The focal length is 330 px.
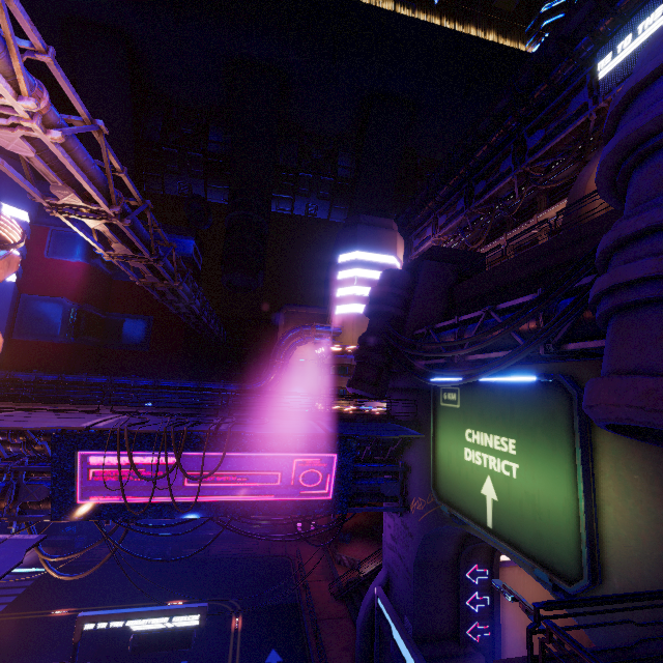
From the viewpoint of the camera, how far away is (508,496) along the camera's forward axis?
11.1 meters

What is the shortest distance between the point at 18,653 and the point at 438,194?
59.2 m

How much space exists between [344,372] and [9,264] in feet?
117

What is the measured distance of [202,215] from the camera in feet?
180

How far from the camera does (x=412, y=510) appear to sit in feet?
61.2

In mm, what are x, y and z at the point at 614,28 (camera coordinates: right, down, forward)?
(21140, -22609, 24734)

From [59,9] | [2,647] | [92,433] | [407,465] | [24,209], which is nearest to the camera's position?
[92,433]

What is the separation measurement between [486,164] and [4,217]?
44290 millimetres

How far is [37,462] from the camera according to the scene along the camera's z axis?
1591 centimetres

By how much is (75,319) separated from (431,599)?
153 ft

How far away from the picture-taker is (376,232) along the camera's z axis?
47.2 metres

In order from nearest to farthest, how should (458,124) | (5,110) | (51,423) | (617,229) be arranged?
(617,229), (5,110), (51,423), (458,124)

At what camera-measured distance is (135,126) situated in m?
59.3

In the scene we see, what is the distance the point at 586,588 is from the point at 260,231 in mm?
59798

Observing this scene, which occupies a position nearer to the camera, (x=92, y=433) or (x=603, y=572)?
(x=603, y=572)

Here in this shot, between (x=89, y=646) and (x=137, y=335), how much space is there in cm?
3620

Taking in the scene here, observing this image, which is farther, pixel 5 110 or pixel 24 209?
pixel 24 209

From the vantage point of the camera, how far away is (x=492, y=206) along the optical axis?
40250mm

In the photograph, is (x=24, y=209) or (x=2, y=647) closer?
(x=2, y=647)

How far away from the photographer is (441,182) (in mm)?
43469

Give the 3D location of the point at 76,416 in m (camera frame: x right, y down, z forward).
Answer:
(-10.14, 3.39, 13.16)

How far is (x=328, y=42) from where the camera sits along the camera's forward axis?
181ft

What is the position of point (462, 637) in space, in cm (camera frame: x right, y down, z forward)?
(700, 1636, 1772)
